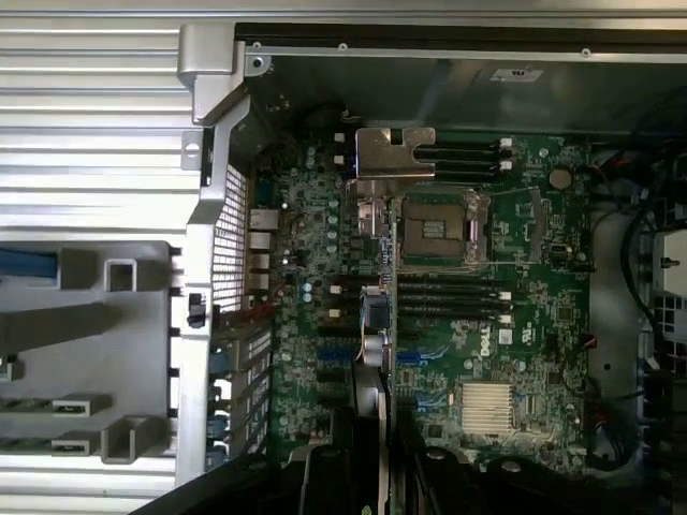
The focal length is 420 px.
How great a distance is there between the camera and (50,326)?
0.335 m

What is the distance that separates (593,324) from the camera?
38.2cm

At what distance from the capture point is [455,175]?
1.262 feet

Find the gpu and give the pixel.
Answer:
(374,323)

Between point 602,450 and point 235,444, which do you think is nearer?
point 235,444

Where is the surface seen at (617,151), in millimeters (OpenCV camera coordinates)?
(252, -102, 383)

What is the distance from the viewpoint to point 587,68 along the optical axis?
26.0cm

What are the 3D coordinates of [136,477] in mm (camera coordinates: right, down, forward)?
(-200, 210, 407)

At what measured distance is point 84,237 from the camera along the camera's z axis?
1.378ft

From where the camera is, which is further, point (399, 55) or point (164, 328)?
point (164, 328)

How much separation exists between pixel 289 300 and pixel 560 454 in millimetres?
280

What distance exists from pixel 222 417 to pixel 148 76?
0.347 metres

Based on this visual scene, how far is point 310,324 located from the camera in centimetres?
38.8

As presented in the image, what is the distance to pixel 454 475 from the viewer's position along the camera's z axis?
0.308 feet

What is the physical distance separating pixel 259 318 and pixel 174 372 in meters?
0.128

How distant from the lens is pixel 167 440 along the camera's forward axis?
409mm

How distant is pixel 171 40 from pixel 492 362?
1.452ft

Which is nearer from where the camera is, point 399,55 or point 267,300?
point 399,55
